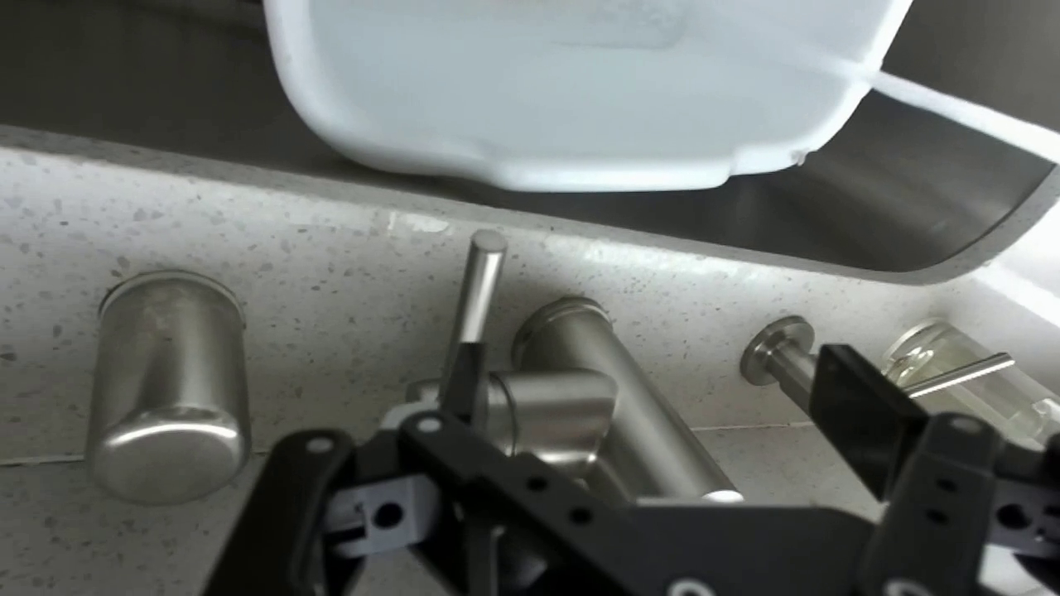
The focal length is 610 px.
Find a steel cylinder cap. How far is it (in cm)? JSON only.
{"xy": [170, 390], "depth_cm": 17.6}
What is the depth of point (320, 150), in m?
0.254
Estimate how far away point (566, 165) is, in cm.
27.8
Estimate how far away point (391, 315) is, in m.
0.256
